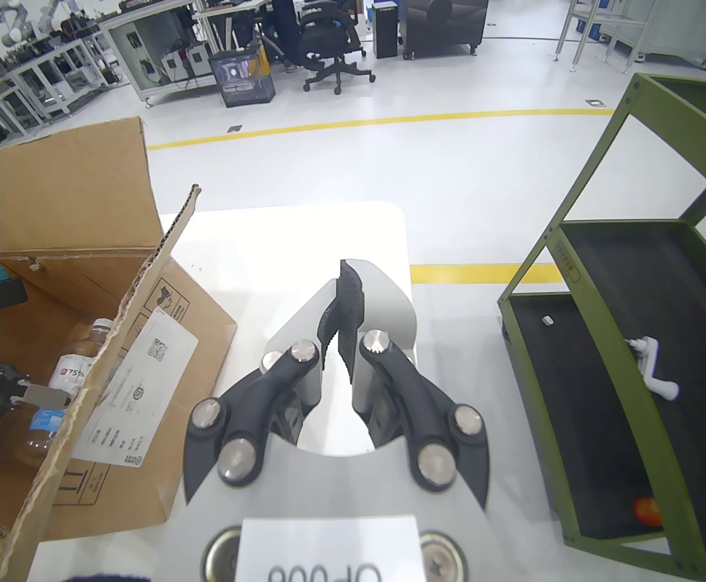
<question>Point (x=466, y=448) — depth in feet? Tell me briefly.</question>
<answer>Depth: 0.2 feet.</answer>
<question>For this image, is the camera closer to point (x=352, y=100) or not, when compared with the bottle near (x=73, y=374)? Return a boolean. Write "unknown" for anything that's not in the picture.</question>
<answer>False.</answer>
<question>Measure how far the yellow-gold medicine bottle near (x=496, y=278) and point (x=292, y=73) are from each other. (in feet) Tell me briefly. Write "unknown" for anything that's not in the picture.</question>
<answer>unknown</answer>
<question>Give a pixel on a green cart, and its distance along the optical axis in feet. Write "unknown" for anything that's not in the picture.</question>
<answer>(x=606, y=359), 1.5 feet</answer>
<question>Tell me how far into the scene point (x=249, y=143) sits, measured from the camera. (in feet) Tell me briefly.</question>
<answer>Its depth is about 6.7 feet.</answer>
